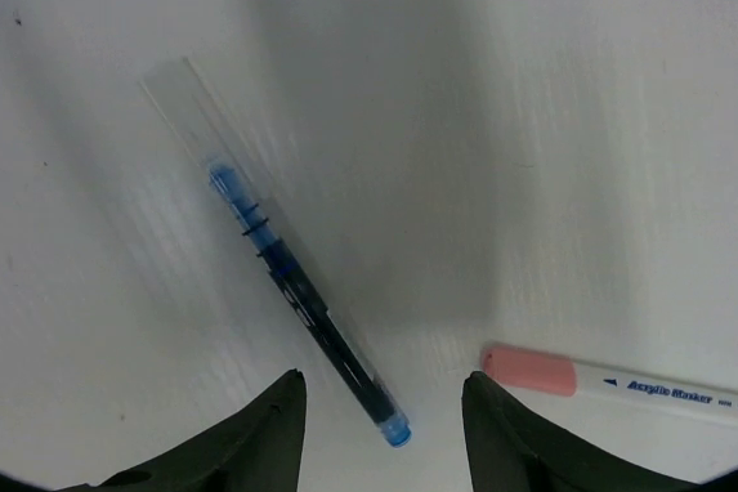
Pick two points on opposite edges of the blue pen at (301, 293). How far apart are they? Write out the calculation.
Physical span ≈ 11.5 cm
Edges: (213, 165), (404, 443)
Span in pixels = √((404 − 213)² + (443 − 165)²) = 337 px
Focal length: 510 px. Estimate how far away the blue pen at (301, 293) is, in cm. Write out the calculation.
Depth = focal length × physical span / span in pixels = 510 × 11.5 / 337 = 17.4 cm
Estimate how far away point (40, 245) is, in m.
0.160
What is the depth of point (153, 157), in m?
0.151
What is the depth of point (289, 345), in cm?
17.6
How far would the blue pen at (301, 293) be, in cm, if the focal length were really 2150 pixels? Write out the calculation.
Depth = focal length × physical span / span in pixels = 2150 × 11.5 / 337 = 73.4 cm
